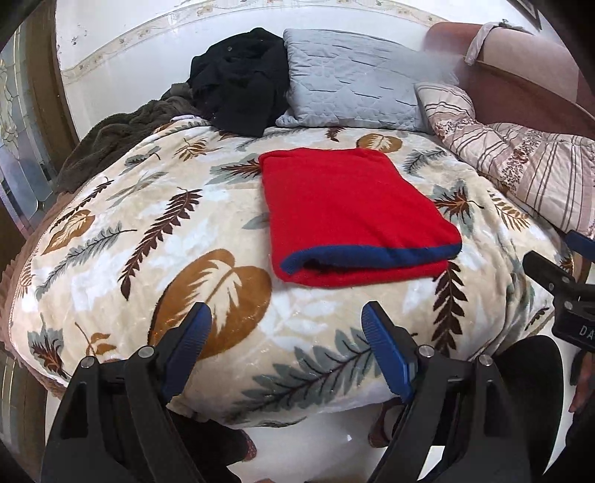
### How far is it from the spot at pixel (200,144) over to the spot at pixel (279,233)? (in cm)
48.5cm.

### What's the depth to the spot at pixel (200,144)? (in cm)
54.6cm.

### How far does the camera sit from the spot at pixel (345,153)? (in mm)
341mm.

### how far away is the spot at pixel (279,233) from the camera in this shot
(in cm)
20.2cm.

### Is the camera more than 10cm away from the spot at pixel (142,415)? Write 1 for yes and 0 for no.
0

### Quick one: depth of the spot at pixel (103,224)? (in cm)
31.2cm.

